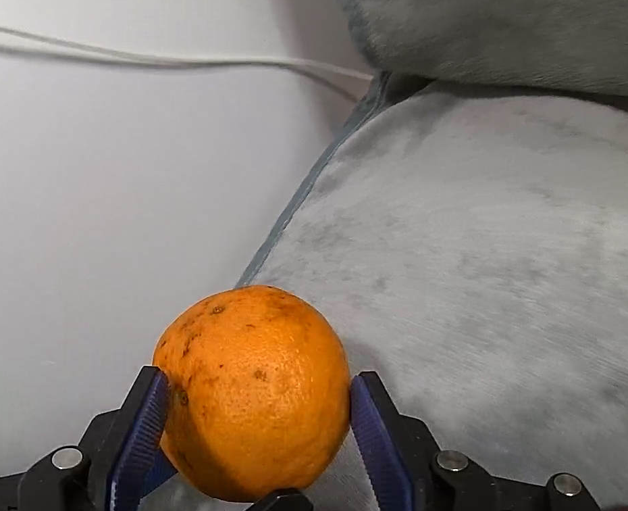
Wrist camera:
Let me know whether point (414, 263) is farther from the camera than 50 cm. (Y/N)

N

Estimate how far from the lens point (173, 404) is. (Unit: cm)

11.1

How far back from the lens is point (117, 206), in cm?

21.4

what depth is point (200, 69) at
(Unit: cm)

21.8

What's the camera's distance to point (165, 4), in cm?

18.9

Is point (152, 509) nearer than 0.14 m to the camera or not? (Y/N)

N

